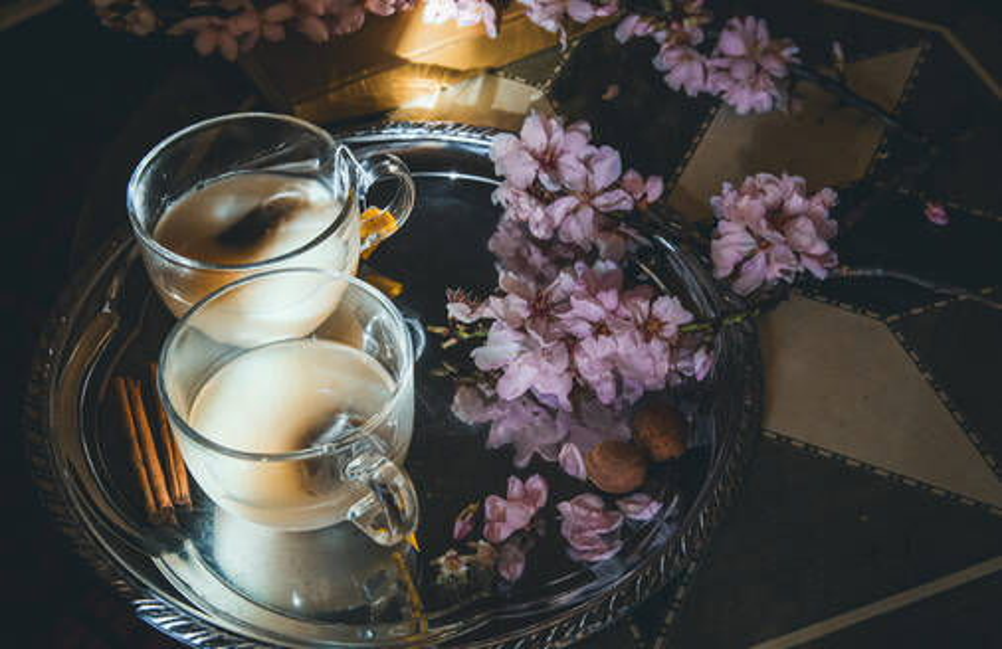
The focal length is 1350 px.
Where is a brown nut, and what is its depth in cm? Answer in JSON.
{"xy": [616, 465], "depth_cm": 49.8}
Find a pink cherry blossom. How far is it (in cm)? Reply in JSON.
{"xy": [771, 232], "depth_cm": 52.4}
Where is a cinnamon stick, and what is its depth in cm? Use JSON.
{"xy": [135, 448], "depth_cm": 50.4}
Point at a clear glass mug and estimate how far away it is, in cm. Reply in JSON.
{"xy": [252, 202], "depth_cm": 52.1}
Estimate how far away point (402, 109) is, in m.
0.654
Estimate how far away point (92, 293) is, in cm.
54.8
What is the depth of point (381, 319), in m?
0.469
